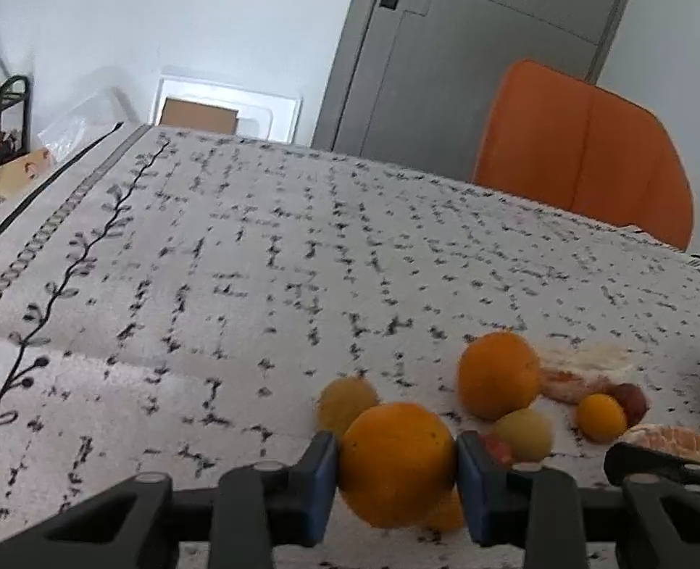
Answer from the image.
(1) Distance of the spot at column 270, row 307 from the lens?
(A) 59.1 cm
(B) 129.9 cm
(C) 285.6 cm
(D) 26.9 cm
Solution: D
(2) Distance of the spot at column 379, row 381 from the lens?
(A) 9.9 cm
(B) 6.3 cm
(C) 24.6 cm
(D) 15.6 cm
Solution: C
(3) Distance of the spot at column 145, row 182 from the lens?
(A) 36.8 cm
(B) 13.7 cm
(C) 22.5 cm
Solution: A
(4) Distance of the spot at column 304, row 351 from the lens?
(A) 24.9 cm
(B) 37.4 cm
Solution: A
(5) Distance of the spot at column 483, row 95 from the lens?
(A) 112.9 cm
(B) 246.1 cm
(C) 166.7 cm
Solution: C
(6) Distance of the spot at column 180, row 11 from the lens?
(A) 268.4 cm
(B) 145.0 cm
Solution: B
